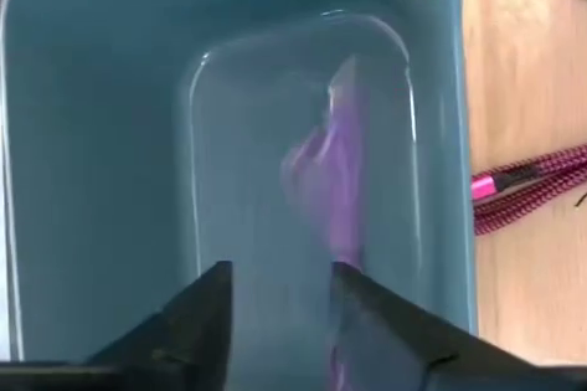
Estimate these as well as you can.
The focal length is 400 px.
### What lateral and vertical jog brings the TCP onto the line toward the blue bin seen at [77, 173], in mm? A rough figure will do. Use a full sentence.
The sideways and vertical offset from the gripper's axis to the blue bin seen at [77, 173] is 107 millimetres to the left and 1 millimetre up.

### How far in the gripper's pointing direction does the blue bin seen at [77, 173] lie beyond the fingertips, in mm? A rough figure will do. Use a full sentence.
In the gripper's forward direction, the gap from the tips to the blue bin seen at [77, 173] measures 116 millimetres.

